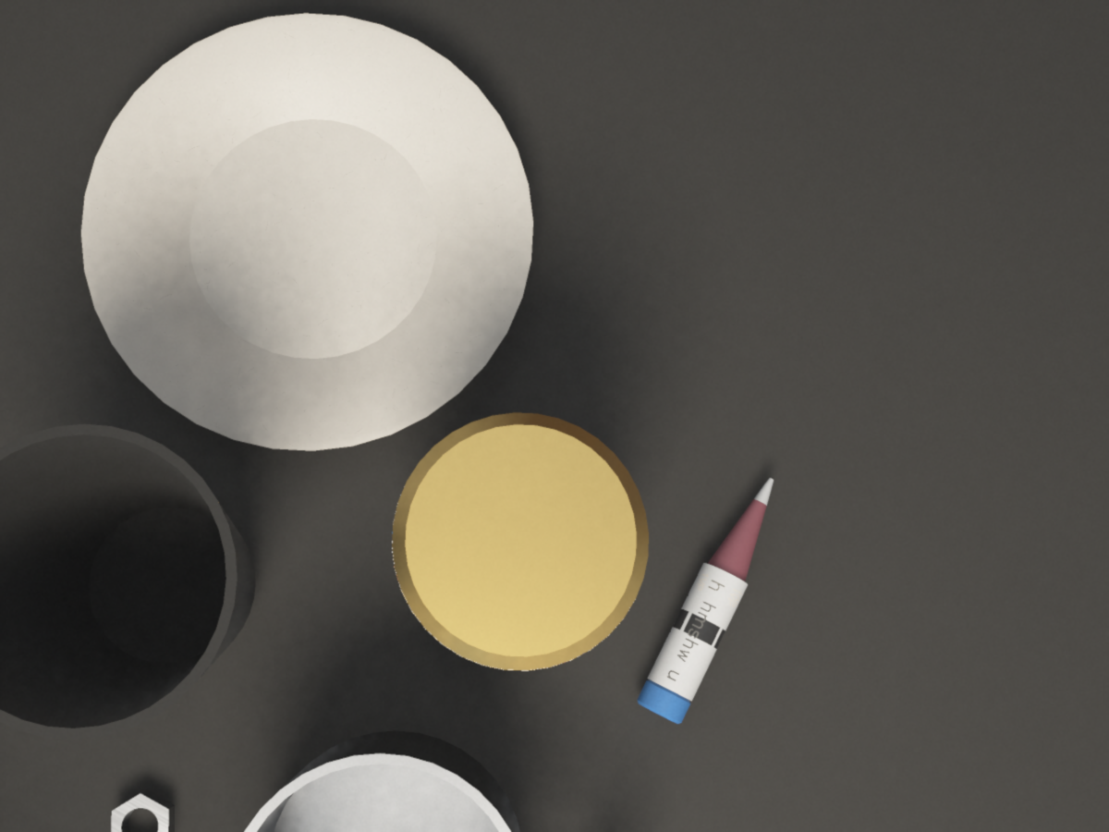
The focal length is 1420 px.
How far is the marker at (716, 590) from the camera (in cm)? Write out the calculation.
True size ≈ 9.3 cm
Opposite edges: (658, 713), (770, 479)
Size in pixels = sqrt((770 - 658)^2 + (713 - 479)^2) = 259 px
Depth = focal length * true size / size in pixels = 1420 * 9.3 / 259 = 51.0 cm
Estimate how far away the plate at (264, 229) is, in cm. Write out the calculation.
True size ≈ 15.9 cm
Opposite edges: (83, 220), (531, 244)
Size in pixels = sqrt((531 - 83)^2 + (244 - 220)^2) = 449 px
Depth = focal length * true size / size in pixels = 1420 * 15.9 / 449 = 50.3 cm
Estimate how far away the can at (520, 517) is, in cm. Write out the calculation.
True size ≈ 7.3 cm
Opposite edges: (520, 413), (520, 669)
Size in pixels = 669 - 413 = 256 px
Depth = focal length * true size / size in pixels = 1420 * 7.3 / 256 = 40.5 cm
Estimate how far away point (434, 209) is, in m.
0.524
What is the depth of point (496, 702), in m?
0.506
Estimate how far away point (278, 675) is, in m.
0.504
